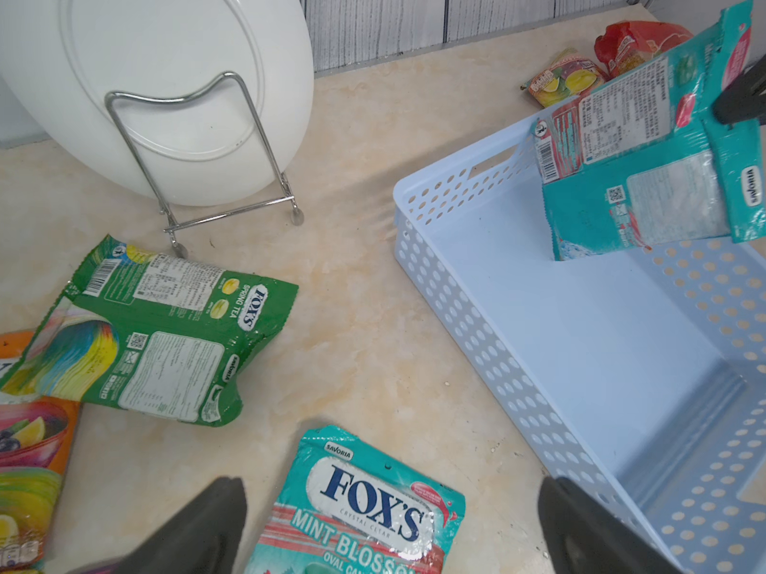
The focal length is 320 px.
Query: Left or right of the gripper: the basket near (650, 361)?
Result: right
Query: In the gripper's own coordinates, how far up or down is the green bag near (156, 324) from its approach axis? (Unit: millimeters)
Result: 43 mm down
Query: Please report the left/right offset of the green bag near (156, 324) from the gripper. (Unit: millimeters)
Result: 183 mm left
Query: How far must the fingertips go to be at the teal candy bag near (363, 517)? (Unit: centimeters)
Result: approx. 16.5 cm
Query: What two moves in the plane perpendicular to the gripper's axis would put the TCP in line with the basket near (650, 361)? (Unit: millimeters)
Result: 261 mm right, 100 mm down
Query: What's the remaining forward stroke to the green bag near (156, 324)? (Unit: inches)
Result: approx. 6.4 in
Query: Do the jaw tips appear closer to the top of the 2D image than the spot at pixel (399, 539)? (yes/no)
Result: yes
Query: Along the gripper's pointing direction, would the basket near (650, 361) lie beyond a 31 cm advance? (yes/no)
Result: no
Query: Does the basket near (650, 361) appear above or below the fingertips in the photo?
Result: above
